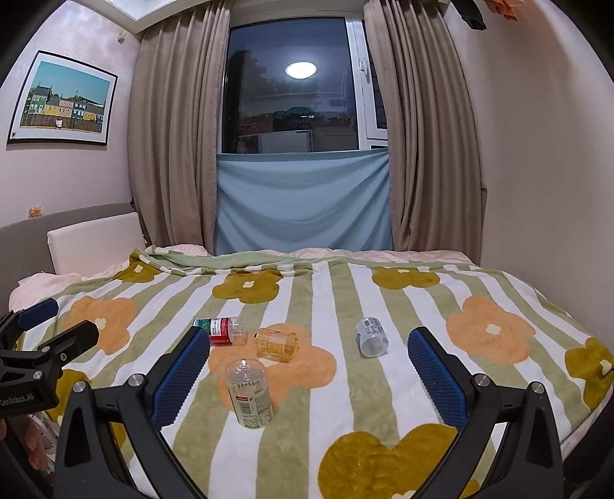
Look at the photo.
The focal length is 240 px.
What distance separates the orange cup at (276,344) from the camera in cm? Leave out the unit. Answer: 46.7
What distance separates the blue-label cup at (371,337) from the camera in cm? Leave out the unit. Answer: 45.9
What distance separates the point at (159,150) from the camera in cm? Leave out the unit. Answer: 109.3
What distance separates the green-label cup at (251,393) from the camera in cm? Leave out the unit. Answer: 28.2
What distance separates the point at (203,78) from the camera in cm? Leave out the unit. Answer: 94.7
